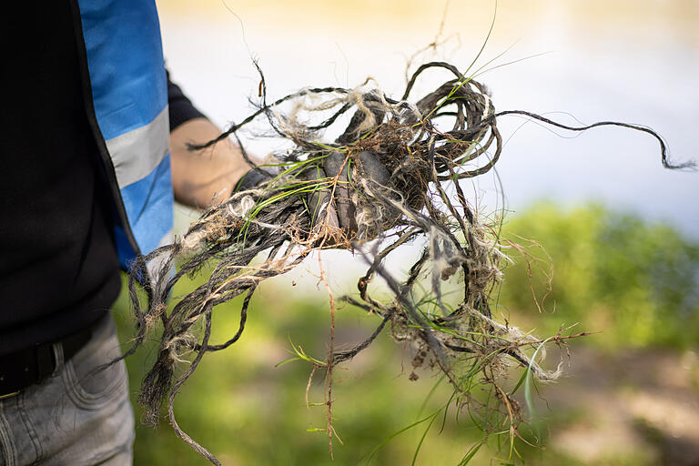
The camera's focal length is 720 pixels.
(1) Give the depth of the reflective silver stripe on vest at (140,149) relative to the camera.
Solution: Approx. 745 mm.
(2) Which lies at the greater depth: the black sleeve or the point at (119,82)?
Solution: The black sleeve.
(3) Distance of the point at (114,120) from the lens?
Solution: Approx. 726 mm.
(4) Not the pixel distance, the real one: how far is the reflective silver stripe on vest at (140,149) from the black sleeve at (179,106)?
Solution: Approx. 113 mm.
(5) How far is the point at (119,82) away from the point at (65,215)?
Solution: Approx. 146 mm.
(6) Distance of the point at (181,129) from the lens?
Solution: Approx. 828 mm.
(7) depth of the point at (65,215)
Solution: Approx. 730 mm.
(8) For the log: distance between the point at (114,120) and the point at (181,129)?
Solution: Approx. 112 mm.
